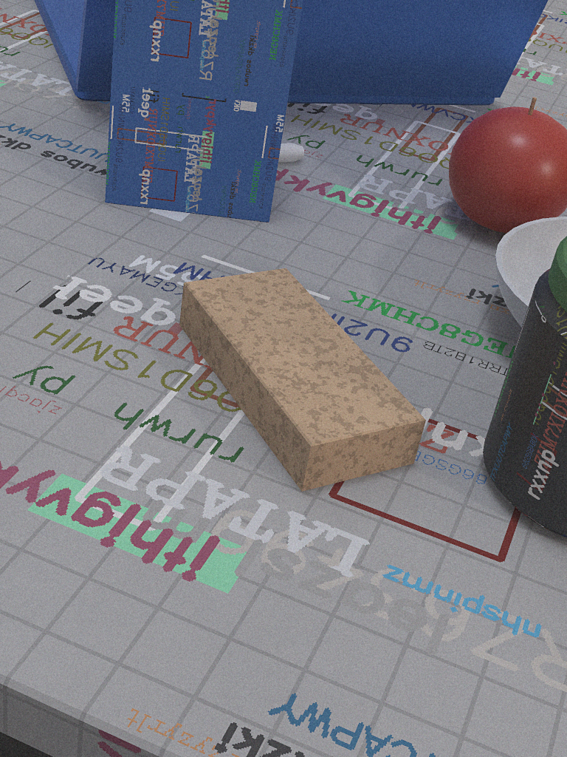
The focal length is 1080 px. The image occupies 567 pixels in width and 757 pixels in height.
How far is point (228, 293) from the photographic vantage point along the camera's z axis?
0.52 m

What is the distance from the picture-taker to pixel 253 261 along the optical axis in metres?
0.60

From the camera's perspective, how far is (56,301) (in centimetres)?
54.1

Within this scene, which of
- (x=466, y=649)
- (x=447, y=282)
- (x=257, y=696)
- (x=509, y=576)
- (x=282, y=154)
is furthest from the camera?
(x=282, y=154)

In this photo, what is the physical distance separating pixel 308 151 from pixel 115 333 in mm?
265

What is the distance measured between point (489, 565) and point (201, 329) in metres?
0.18

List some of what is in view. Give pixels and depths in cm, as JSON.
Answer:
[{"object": "box", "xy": [300, 378], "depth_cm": 47.2}]

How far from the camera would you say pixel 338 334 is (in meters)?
0.51

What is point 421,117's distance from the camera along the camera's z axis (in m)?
0.81

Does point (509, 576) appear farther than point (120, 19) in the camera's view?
No

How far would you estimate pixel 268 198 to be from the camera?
2.069 feet

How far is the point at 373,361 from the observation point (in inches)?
21.19

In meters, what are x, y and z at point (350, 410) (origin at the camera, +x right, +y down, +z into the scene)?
(0.028, 0.014, 0.458)

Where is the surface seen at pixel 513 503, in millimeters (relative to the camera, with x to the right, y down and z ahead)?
(96, 52, 455)

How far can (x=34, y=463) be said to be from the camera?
44.2 centimetres

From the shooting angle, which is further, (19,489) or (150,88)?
(150,88)

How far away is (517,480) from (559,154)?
0.26 m

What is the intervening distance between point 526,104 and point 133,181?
1.271 ft
